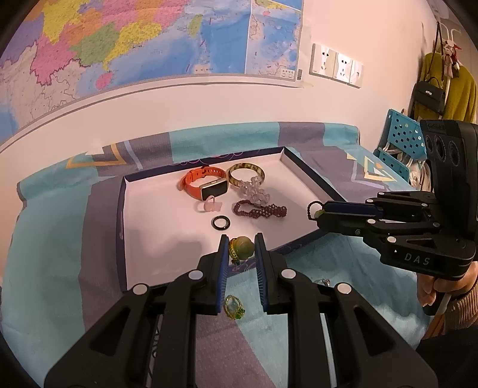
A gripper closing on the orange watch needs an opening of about 74 mm.
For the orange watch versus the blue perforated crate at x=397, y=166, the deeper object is the blue perforated crate.
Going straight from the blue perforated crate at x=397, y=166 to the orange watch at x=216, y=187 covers 886 mm.
